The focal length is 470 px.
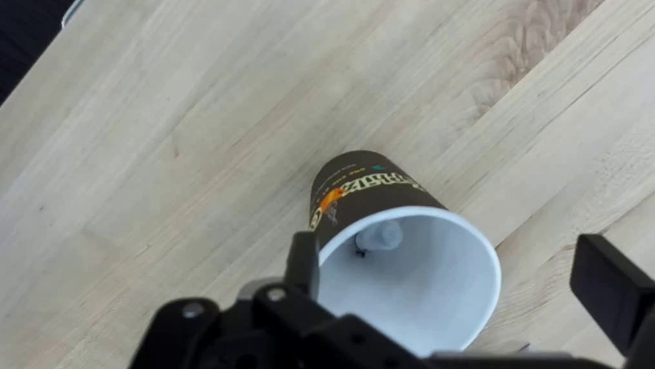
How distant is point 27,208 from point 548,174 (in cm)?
31.7

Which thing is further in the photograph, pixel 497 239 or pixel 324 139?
pixel 497 239

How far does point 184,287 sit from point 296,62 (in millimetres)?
159

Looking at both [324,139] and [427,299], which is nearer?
[427,299]

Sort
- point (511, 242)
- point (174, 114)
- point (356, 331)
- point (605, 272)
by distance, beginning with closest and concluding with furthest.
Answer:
point (356, 331) → point (605, 272) → point (174, 114) → point (511, 242)

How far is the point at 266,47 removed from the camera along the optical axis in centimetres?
25.5

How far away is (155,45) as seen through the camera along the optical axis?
0.25m

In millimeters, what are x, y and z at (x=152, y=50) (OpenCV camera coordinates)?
(-88, -68, 249)

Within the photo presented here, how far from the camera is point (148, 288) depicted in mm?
304

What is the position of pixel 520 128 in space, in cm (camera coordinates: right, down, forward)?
(12.2, -3.5, 29.2)

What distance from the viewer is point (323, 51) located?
259mm

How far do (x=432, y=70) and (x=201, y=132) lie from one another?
135mm

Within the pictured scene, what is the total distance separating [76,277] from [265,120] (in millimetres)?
151

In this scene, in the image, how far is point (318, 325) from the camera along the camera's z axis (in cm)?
9.6

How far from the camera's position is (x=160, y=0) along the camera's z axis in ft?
0.79

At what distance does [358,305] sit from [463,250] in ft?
0.21

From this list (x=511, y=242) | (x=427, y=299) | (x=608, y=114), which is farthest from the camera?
(x=511, y=242)

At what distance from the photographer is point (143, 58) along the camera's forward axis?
25.0 cm

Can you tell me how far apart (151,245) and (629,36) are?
12.42 inches

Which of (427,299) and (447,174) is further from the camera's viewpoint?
(447,174)

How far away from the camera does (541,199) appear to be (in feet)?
1.04

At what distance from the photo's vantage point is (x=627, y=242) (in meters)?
0.34

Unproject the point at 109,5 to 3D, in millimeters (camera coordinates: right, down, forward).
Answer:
(-105, -86, 239)
